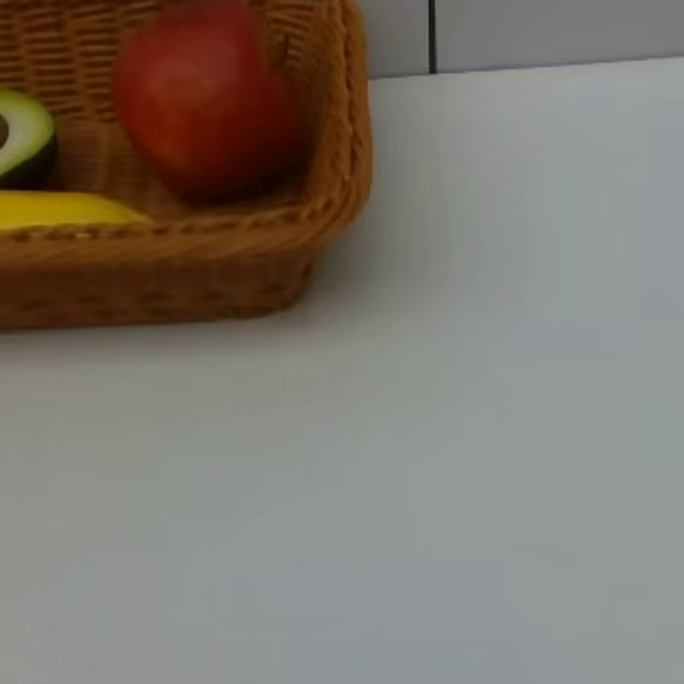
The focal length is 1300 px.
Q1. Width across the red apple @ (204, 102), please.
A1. 6.7 cm

